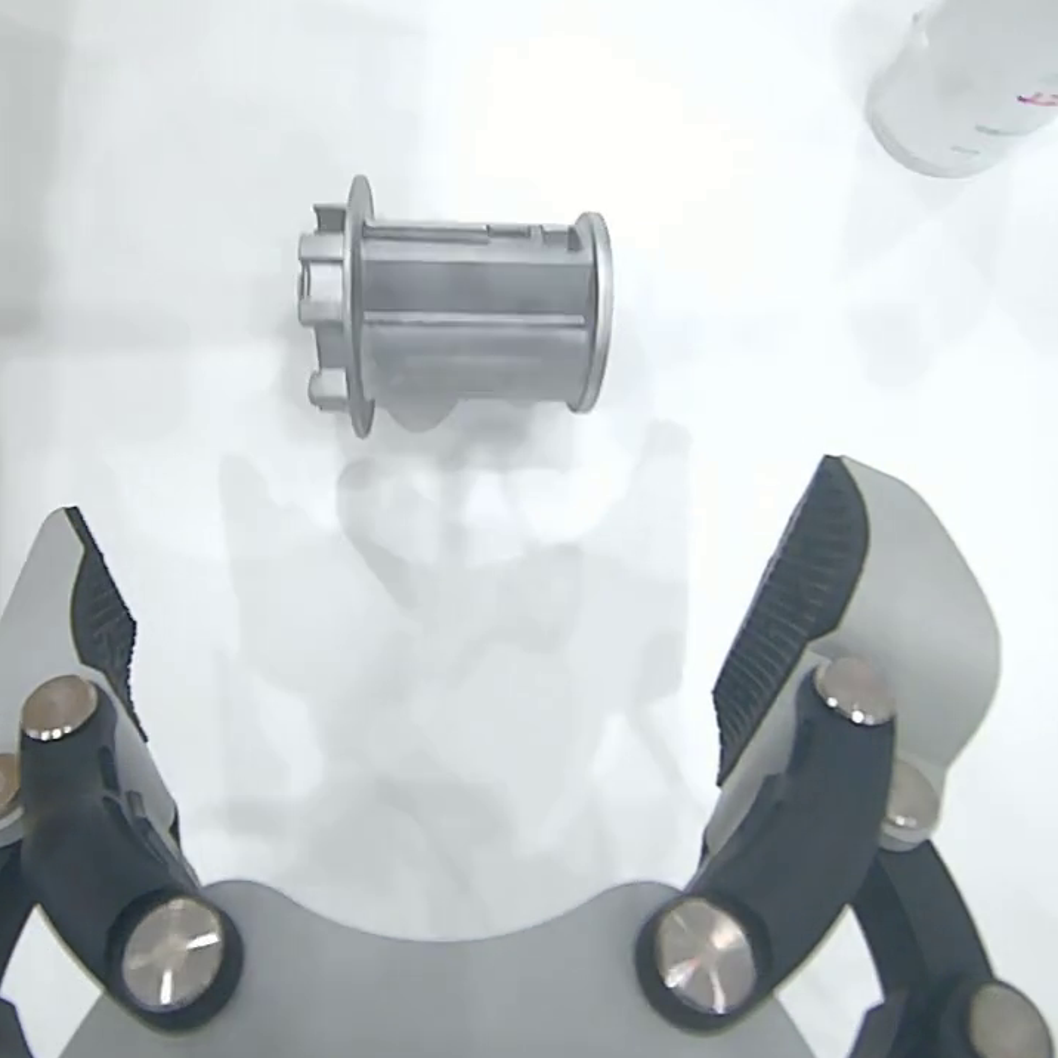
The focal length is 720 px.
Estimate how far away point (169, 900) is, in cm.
6.3
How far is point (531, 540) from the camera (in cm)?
19.3
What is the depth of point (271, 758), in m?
0.199
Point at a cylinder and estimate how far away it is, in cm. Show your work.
Position in the image: (424, 315)
Endpoints: (297, 306), (611, 306)
Apparent size = 611 − 297 = 314 px
Real size ≈ 6.3 cm
Distance = focal length × real size / apparent size = 720 × 6.3 / 314 = 14.4 cm
